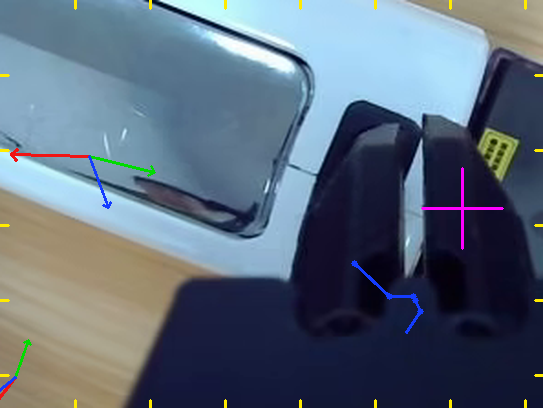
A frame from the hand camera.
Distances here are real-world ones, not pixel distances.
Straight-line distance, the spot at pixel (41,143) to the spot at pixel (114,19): 38 mm.
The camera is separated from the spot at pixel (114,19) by 148 mm.
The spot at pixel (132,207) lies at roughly 161 mm from the camera.
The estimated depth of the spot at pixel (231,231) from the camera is 152 mm.
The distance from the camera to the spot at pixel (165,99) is 146 mm.
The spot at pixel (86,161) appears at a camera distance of 158 mm.
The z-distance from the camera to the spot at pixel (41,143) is 160 mm.
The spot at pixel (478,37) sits 150 mm from the camera.
